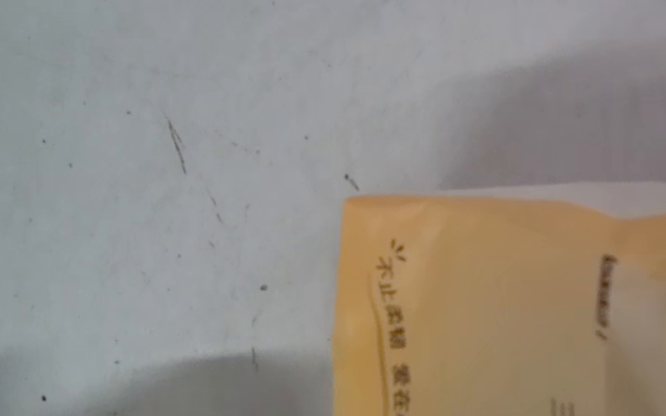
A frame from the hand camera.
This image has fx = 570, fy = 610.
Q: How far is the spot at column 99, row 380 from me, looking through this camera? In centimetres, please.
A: 17.3
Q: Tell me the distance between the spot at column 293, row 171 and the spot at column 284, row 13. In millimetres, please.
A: 38
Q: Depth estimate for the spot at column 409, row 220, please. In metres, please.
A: 0.095
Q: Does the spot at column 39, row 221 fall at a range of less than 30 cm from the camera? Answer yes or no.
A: Yes.
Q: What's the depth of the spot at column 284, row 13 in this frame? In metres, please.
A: 0.160
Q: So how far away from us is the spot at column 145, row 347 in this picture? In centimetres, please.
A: 16.7
